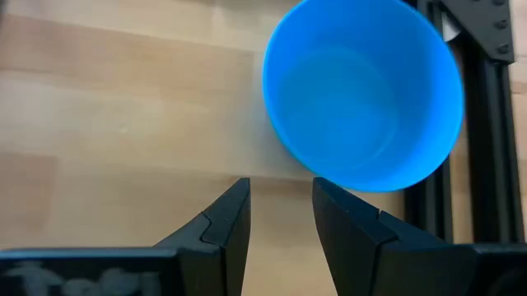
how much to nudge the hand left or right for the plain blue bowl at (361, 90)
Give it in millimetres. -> right: 64 millimetres
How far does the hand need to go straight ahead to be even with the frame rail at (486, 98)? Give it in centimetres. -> approx. 10.9 centimetres
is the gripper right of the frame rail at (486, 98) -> no
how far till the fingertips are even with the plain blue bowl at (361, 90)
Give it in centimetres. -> approx. 10.6 centimetres
